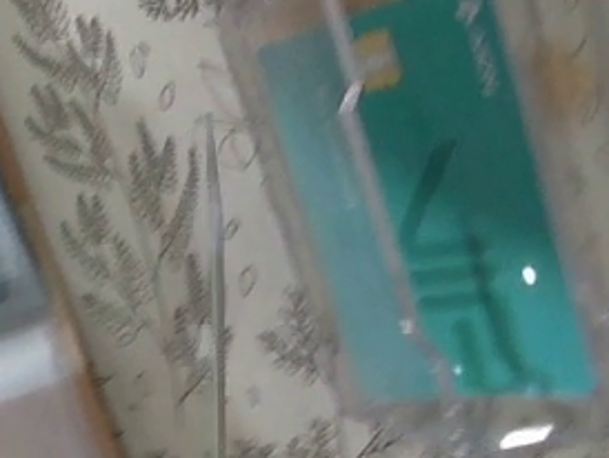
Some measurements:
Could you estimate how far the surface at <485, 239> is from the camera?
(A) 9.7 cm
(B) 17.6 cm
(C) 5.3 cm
B
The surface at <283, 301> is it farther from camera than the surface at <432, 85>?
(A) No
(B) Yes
B
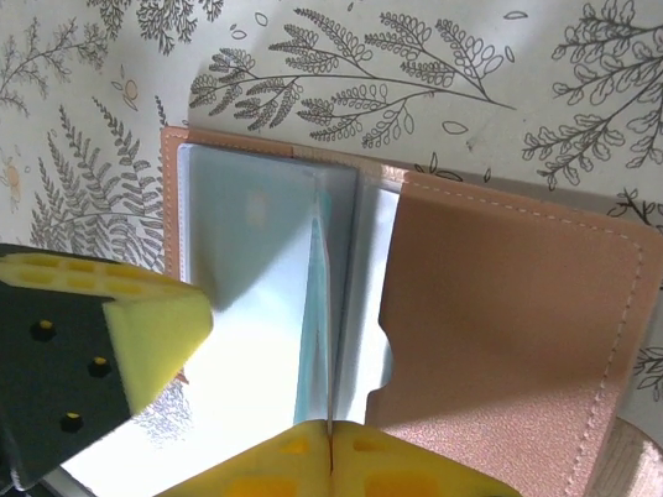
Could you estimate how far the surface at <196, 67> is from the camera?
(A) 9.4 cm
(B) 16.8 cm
B
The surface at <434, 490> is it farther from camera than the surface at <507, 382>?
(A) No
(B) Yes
A
